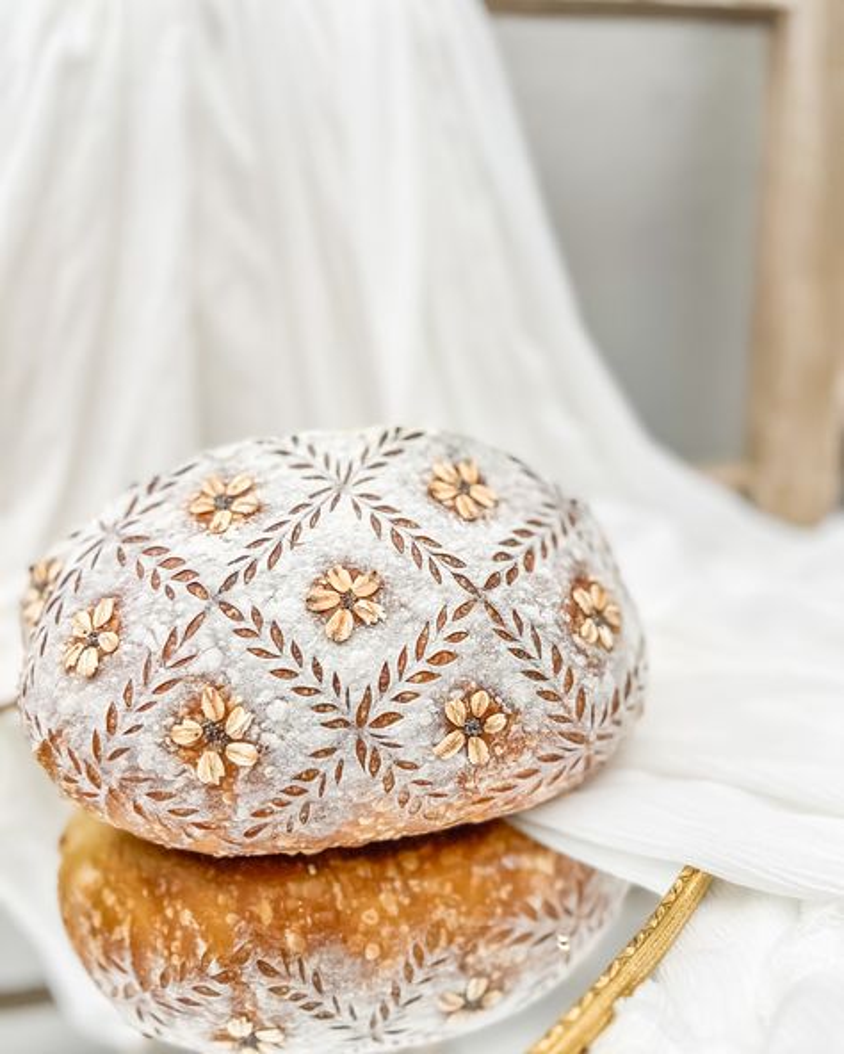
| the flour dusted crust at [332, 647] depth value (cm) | 74.0 |
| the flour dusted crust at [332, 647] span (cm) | 22.5 |
